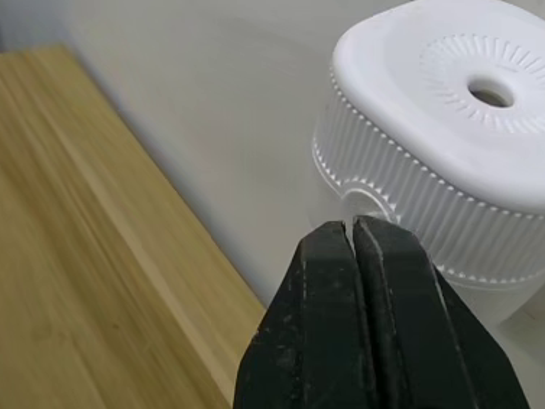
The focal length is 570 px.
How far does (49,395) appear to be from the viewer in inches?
12.62

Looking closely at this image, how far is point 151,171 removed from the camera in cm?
45.0

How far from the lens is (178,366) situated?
34.2 centimetres

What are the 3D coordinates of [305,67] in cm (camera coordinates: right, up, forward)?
(1.5, 6.0, 24.5)

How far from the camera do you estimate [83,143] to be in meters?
0.477

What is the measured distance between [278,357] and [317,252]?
0.062 feet

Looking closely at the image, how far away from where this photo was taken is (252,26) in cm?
27.0

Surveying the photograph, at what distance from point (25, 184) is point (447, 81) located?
1.309ft

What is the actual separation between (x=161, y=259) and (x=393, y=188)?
0.318 meters

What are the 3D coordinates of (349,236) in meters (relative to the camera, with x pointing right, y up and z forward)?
(0.014, -0.006, 0.104)

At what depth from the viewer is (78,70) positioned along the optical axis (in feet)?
1.757

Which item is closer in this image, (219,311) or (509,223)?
(509,223)

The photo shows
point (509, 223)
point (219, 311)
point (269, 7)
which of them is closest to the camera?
point (509, 223)

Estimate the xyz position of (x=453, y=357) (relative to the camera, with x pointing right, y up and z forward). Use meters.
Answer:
(0.020, -0.017, 0.063)

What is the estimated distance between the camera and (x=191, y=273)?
1.283ft

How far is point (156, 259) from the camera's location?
0.398 meters

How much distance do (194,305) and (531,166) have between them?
1.010 feet

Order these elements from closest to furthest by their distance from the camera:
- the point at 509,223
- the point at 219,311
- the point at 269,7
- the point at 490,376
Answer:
the point at 490,376 → the point at 509,223 → the point at 269,7 → the point at 219,311

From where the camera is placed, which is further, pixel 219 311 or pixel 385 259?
pixel 219 311

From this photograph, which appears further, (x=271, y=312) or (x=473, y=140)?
(x=473, y=140)

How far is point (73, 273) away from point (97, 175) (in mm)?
100

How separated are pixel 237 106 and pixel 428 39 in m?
0.208

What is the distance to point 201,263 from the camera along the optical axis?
0.397 meters
